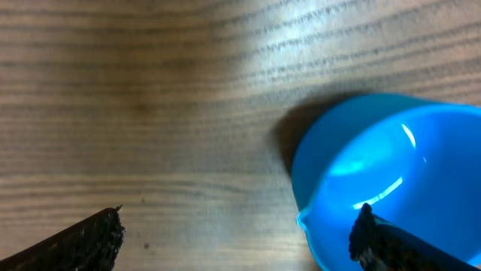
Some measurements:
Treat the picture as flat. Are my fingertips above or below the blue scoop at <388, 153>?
Below
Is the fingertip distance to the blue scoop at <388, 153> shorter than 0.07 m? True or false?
False
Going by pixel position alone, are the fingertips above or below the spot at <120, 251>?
Above
